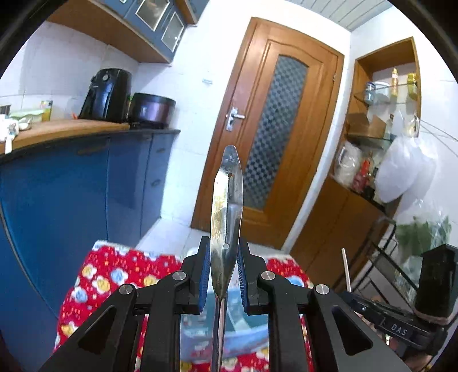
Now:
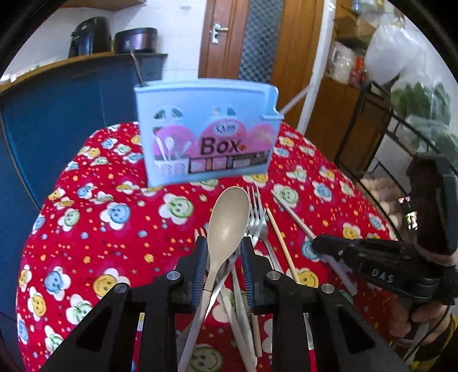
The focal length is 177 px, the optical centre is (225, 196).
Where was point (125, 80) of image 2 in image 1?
[133, 159]
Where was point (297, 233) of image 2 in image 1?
out of view
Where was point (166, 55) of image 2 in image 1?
[178, 131]
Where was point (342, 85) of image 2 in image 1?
[345, 189]
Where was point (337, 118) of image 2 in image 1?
[336, 225]
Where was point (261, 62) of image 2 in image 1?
[269, 157]
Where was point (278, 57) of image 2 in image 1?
[286, 153]
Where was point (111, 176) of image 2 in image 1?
hidden
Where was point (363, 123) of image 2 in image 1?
[361, 235]
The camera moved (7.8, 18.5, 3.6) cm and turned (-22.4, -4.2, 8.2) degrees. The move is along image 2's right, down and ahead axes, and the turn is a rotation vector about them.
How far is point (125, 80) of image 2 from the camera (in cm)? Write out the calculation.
Match in image 1: (133, 159)
Lens distortion: too large to triangulate
Estimated depth ≈ 65.7 cm
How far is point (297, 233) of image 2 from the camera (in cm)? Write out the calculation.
Match in image 1: out of view, so can't triangulate
Estimated depth ≈ 19.8 cm
